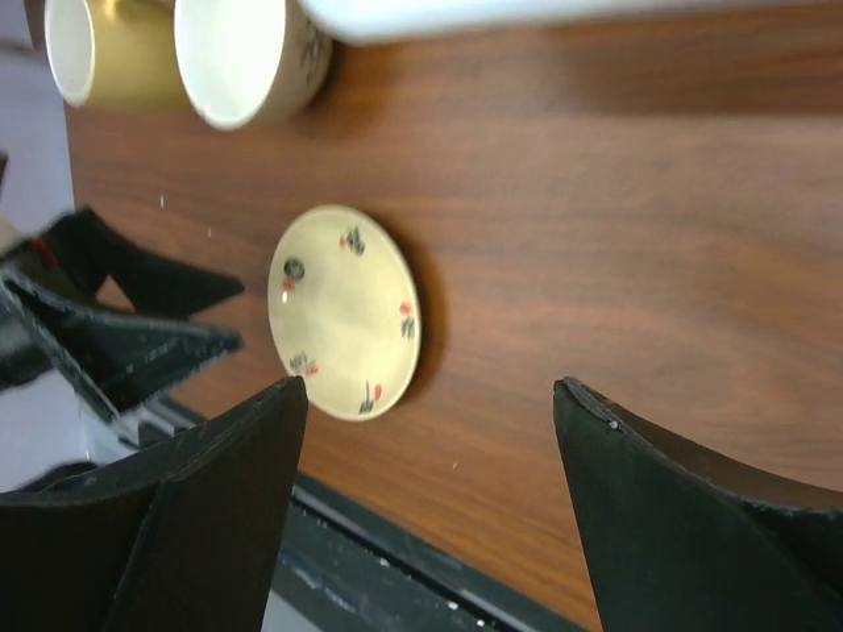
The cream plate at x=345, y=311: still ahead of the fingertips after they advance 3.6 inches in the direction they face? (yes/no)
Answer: Yes.
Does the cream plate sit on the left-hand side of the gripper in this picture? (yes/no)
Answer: Yes.
